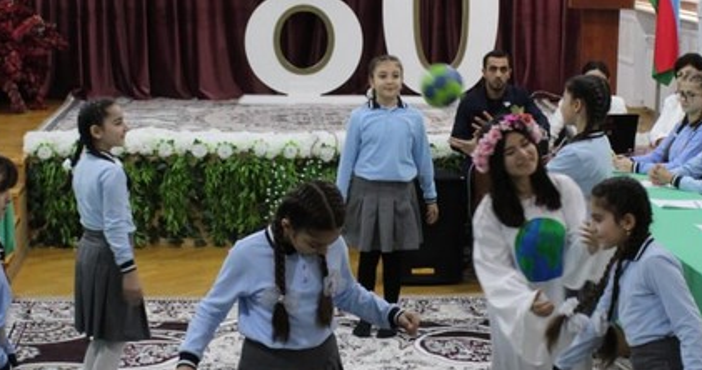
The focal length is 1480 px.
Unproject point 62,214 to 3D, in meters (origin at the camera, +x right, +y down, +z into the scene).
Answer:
(-1.85, 0.19, 9.47)

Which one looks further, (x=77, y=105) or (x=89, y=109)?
(x=77, y=105)

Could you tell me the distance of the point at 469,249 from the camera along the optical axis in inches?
356

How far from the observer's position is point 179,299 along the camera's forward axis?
8.38m

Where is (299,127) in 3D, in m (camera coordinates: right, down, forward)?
(-0.38, -0.43, 11.00)

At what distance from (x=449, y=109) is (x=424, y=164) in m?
3.96

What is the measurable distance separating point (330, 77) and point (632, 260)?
7914 millimetres

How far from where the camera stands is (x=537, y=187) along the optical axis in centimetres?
523

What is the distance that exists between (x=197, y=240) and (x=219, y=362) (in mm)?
2472

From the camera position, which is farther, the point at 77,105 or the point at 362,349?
the point at 77,105

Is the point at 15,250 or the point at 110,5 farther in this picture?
the point at 110,5

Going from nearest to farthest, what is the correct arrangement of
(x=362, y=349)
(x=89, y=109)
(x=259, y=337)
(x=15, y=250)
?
(x=259, y=337) < (x=89, y=109) < (x=362, y=349) < (x=15, y=250)

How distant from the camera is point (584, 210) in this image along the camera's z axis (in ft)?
17.5

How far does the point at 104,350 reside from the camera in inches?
245

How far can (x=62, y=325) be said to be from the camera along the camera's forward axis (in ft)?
25.7

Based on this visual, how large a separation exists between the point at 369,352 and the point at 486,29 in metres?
5.24

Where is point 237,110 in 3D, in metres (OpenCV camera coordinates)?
(-0.92, -0.60, 11.99)

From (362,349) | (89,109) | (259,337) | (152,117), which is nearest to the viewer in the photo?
(259,337)

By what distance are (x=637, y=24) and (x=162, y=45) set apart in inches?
160

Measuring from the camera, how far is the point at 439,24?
43.2 feet

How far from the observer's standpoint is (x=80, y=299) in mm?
6169

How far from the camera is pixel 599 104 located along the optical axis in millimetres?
6095

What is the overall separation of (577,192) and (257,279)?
1514 mm
